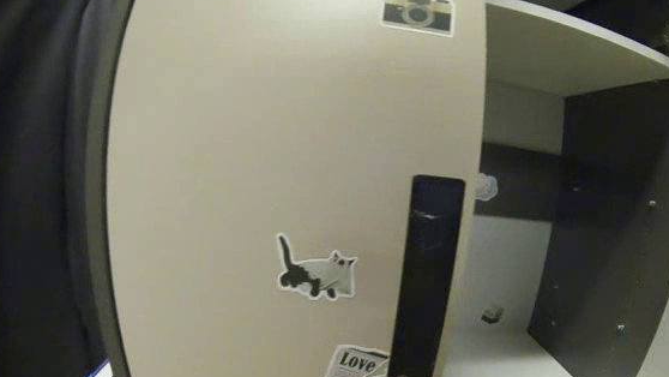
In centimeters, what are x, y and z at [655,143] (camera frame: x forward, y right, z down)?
(32.3, 35.8, -8.3)

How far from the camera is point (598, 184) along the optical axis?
1.416ft

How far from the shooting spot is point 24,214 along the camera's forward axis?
57.6cm

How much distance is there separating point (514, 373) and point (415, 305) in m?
0.350

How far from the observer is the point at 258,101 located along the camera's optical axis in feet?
0.776

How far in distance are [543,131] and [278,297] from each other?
0.502 metres

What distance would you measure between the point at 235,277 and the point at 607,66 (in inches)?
17.84

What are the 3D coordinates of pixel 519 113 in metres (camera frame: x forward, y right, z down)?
(0.534, 0.278, -0.143)

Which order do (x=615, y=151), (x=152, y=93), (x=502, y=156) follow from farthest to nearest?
(x=502, y=156) > (x=615, y=151) > (x=152, y=93)

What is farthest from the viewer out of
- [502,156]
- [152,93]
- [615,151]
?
[502,156]

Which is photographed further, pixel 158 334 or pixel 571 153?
pixel 571 153

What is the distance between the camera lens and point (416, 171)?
237mm

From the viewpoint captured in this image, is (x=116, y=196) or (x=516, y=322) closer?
(x=116, y=196)

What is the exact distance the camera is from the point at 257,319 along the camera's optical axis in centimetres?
24.5

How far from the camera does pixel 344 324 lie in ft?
0.802

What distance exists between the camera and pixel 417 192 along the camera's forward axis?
199mm

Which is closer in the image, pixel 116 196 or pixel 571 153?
pixel 116 196

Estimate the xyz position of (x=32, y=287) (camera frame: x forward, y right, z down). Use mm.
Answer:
(582, -621, 185)

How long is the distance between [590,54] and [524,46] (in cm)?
7.5

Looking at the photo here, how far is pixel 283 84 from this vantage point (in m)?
0.236

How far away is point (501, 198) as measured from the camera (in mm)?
541

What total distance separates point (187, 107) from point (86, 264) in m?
0.693

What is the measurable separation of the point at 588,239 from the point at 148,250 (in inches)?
20.29
